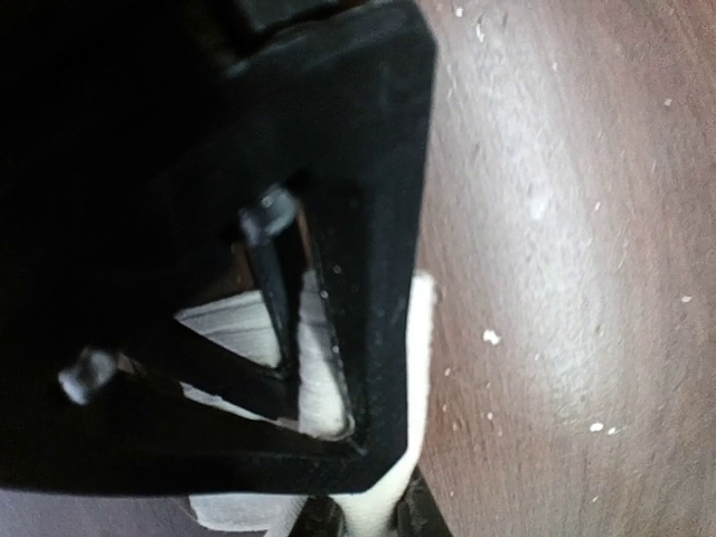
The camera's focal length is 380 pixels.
> Let me know the depth of pixel 619,329. Use centimeters. Answer in JSON.
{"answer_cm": 9.5}
> At what distance from the camera does pixel 640,294 appear (centimeters)? Answer in JSON.
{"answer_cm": 9.4}
> which is nearer, pixel 577,229 or pixel 402,138
Answer in JSON.
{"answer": "pixel 402,138"}
